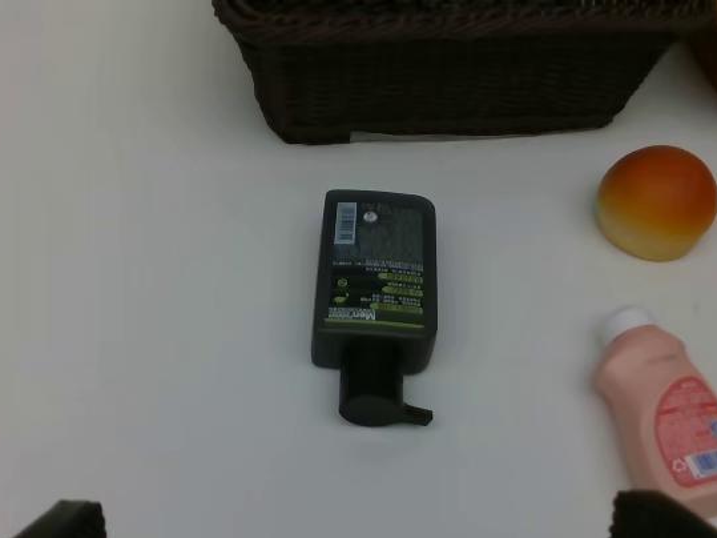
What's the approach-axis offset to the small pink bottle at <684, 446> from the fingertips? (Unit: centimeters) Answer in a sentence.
The gripper's remaining advance to be level with the small pink bottle at <684, 446> is 22 centimeters.
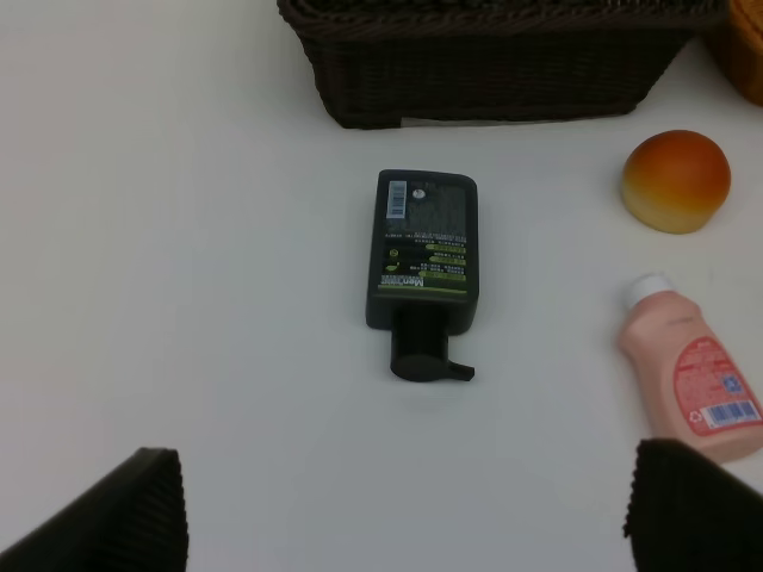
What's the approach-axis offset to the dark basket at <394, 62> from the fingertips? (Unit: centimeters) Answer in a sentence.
The gripper's remaining advance to be level with the dark basket at <394, 62> is 39 centimeters.
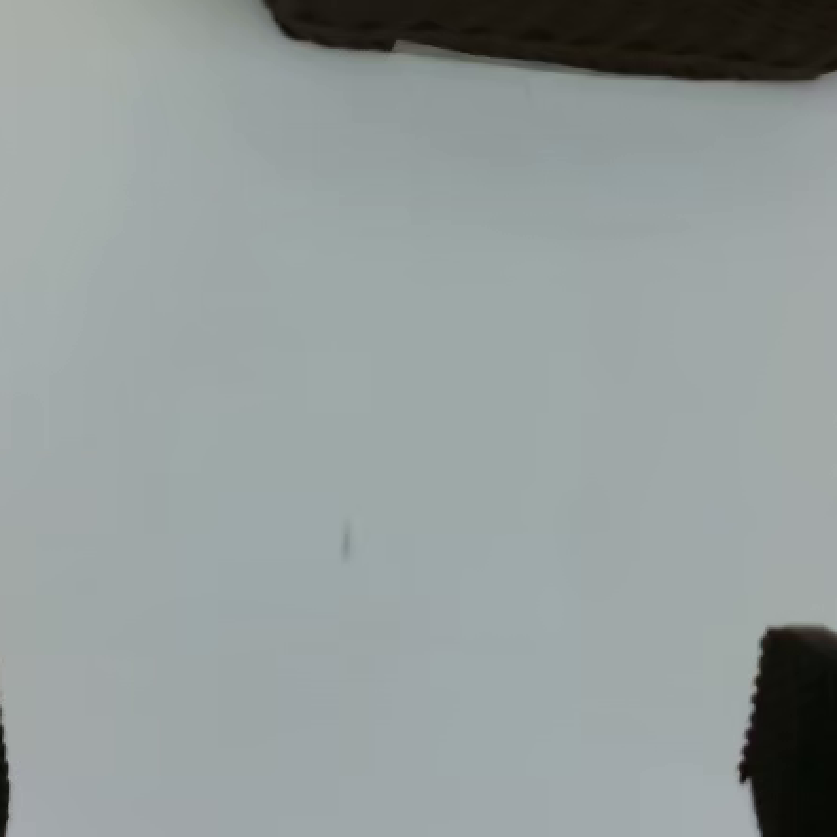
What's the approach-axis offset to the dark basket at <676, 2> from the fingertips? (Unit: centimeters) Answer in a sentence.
The gripper's remaining advance to be level with the dark basket at <676, 2> is 33 centimeters.
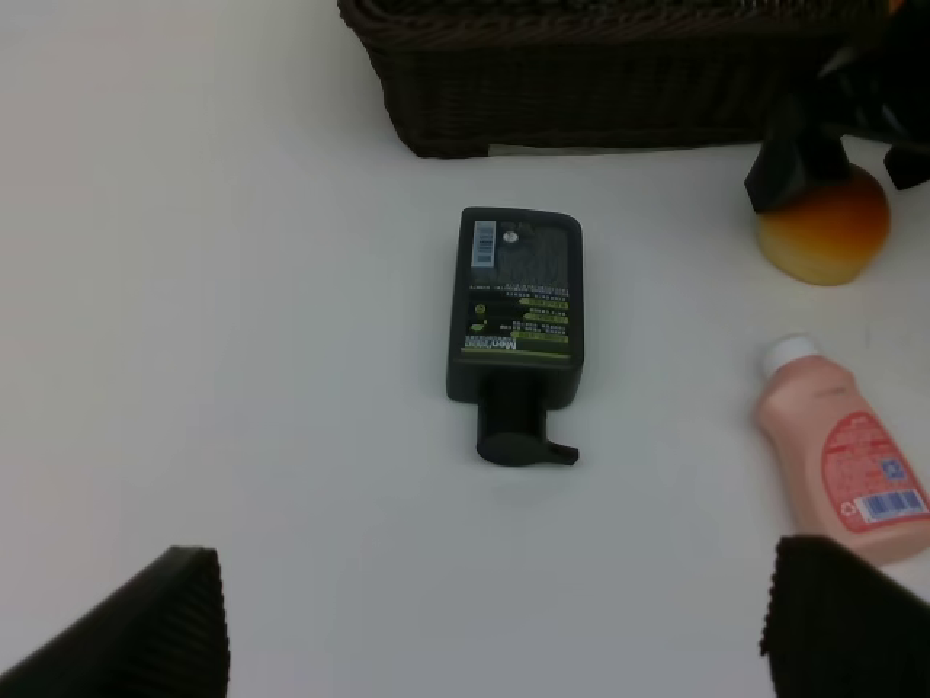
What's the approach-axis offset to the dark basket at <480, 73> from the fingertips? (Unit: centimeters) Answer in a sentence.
The gripper's remaining advance to be level with the dark basket at <480, 73> is 39 centimeters.
